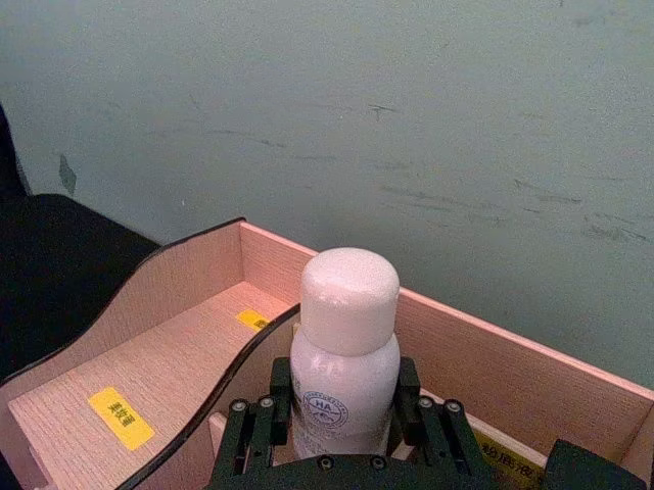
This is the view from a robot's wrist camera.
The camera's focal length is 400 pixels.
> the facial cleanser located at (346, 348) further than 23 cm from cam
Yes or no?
No.
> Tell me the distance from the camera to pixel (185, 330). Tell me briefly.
The camera sees pixel (185, 330) at a depth of 28.0 cm.
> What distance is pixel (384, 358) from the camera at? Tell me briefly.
The depth at pixel (384, 358) is 13.7 cm.
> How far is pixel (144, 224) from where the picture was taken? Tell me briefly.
From the lens, pixel (144, 224) is about 59.3 cm away.
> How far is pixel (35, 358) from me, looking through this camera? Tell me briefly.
The camera is separated from pixel (35, 358) by 36.8 cm.
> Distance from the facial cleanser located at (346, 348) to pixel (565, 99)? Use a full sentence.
Taking depth into account, pixel (565, 99) and the facial cleanser located at (346, 348) are 19.9 cm apart.
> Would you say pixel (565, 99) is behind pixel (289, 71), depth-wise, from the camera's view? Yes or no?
No.
